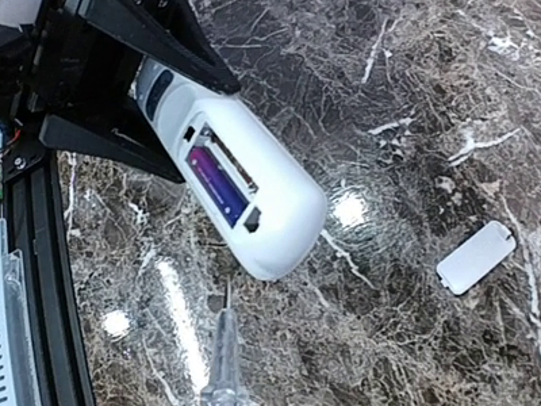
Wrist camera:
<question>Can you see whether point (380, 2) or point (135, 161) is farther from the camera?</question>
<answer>point (380, 2)</answer>
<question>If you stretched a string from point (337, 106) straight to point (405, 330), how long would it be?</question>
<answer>0.202 meters</answer>
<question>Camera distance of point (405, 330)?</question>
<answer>0.307 meters</answer>
